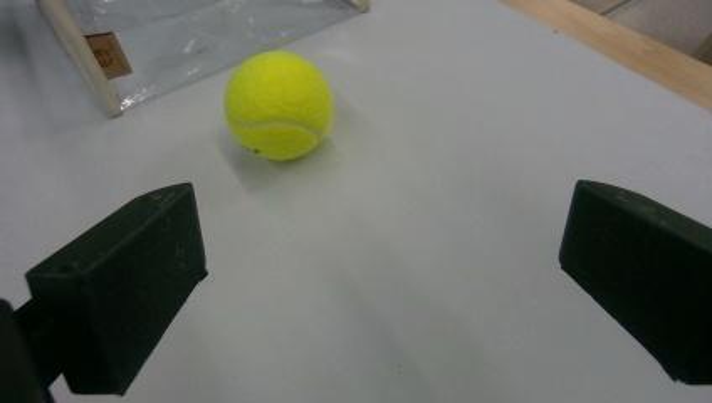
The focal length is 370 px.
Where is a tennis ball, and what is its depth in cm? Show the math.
Position in the image: (277, 93)
Edge pixels: (239, 66), (316, 143)
Size in the image = sqrt((316 - 239)**2 + (143 - 66)**2) = 109 px
Real size ~ 6.2 cm
Depth = focal length * real size / size in the image = 370 * 6.2 / 109 = 21.0 cm
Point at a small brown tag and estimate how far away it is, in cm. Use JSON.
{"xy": [104, 46], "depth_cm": 24.2}
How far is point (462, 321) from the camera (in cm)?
18.7
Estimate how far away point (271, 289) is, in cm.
19.8
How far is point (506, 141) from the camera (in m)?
0.258
